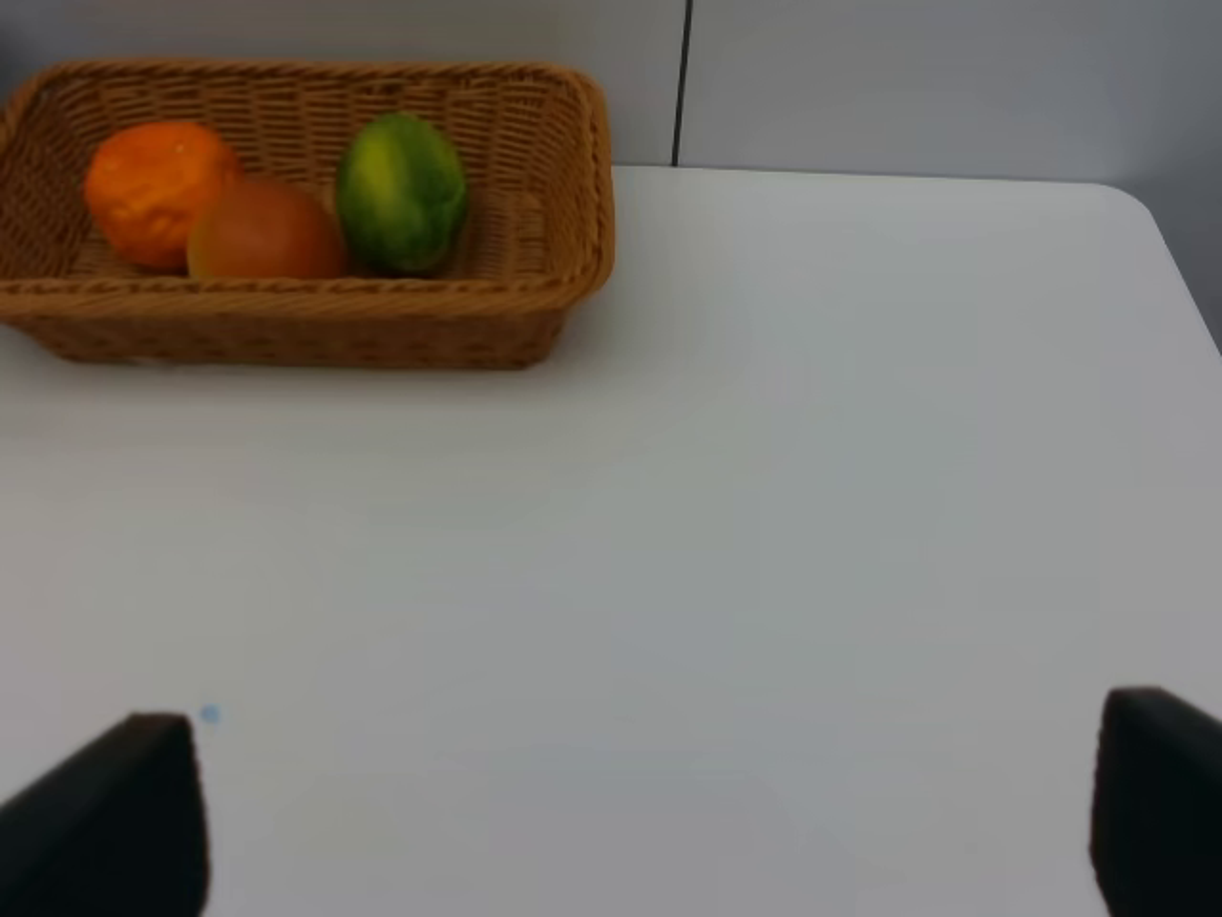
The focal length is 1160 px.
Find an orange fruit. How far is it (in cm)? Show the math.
Location: (159, 172)
Endpoints: (115, 250), (192, 125)
Apparent size = √((192 - 115)² + (250 - 125)²) = 147 px
True size ≈ 6.8 cm
Distance from the camera = focal length × true size / apparent size = 1160 × 6.8 / 147 = 53.7 cm
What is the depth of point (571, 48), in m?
0.606
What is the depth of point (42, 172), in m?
0.570
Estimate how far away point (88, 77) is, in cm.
59.4
